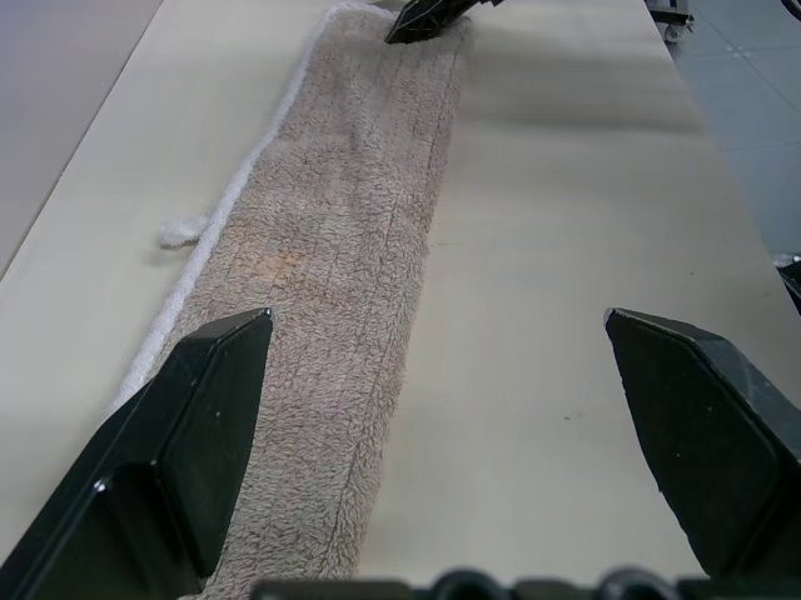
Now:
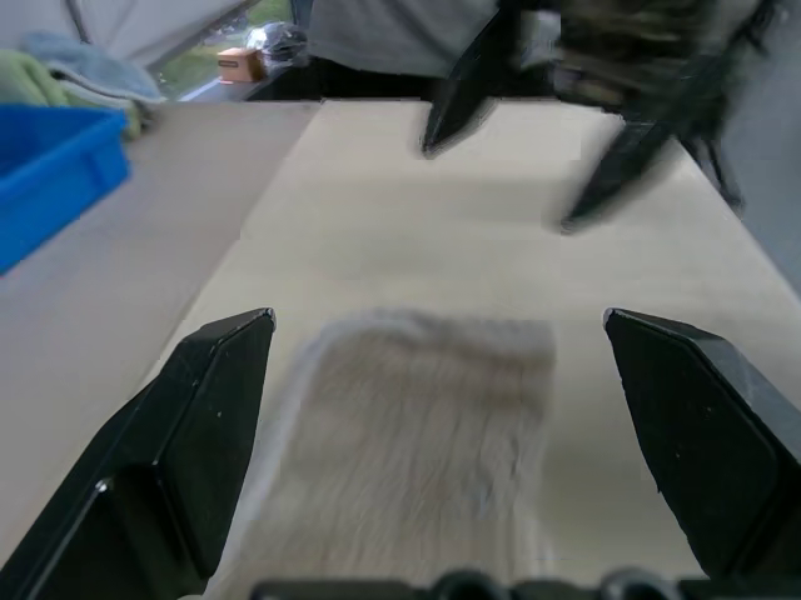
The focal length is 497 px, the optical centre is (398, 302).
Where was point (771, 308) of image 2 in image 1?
[632, 51]
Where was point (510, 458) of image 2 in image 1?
[403, 152]
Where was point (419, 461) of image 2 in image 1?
[332, 157]
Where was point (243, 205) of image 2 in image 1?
out of view
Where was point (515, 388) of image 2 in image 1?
[411, 109]
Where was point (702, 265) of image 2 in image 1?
[584, 21]
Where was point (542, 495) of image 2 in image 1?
[426, 172]
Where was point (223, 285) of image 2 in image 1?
[150, 47]
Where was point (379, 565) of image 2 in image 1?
[302, 215]
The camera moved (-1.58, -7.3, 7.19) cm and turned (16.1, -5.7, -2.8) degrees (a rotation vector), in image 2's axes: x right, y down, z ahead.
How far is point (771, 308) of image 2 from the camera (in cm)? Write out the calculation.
Same point in image 1: (632, 51)
Lens distortion: too large to triangulate
Depth: about 29.2 cm
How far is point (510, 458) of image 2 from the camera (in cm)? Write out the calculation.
Same point in image 1: (403, 152)
Lens distortion: small
Corrected for the turn = (403, 152) rotated by (-16.1, 5.7, 2.8) degrees = (455, 297)
Parallax in y = 297 - 458 = -161 px
Pixels from centre = 297 - 302 = -5 px
Depth = (focal length * move down - pixels from centre * move ahead) / parallax = (497 * (-7.3) - (-5) * 7.19) / (-161) = (-3628.1 - (-35.95)) / (-161) = -3592.15 / (-161) = 22.3 cm
